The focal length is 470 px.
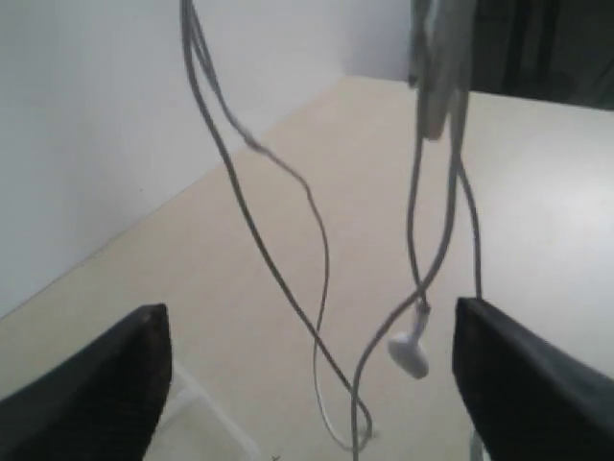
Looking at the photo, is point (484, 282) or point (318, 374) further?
point (484, 282)

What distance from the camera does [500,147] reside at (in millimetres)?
742

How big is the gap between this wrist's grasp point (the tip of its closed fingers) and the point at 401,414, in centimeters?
34.1

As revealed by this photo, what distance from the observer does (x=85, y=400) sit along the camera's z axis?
0.259 ft

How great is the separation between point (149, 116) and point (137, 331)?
60.5 centimetres

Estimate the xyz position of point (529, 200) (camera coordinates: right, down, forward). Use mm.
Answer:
(296, -11, 630)

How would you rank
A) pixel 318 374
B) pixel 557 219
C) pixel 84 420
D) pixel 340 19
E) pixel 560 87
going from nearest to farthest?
pixel 84 420 < pixel 318 374 < pixel 557 219 < pixel 340 19 < pixel 560 87

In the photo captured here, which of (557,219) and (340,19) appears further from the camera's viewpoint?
(340,19)

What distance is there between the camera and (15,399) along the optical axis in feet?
0.251

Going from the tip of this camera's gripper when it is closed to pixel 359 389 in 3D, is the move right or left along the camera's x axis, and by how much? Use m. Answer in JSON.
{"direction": "right", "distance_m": 0.048}

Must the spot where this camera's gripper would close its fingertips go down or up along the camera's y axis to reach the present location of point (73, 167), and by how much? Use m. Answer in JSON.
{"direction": "up", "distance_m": 0.083}

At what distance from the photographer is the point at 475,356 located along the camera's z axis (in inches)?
4.17

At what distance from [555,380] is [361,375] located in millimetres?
389

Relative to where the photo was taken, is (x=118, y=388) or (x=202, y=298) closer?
(x=118, y=388)

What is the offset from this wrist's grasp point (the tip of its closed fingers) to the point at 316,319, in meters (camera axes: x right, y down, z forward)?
(0.010, 0.088, 0.393)

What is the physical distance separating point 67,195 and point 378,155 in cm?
45.8

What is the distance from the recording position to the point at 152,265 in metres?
0.619

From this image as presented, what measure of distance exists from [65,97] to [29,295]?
9.69 inches

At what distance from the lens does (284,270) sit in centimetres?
58.0

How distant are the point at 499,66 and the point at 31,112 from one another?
2772mm

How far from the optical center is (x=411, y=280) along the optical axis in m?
0.540

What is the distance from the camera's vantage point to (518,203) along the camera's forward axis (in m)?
0.629

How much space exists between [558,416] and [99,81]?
61.6 centimetres

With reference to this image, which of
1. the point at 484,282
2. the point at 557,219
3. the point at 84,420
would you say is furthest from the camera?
the point at 557,219

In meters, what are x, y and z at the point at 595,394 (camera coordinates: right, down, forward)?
(0.045, 0.029, 0.074)

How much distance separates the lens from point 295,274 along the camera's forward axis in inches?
22.51

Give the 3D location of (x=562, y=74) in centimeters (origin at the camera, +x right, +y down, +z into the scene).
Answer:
(140.2, -73.2, 260.2)
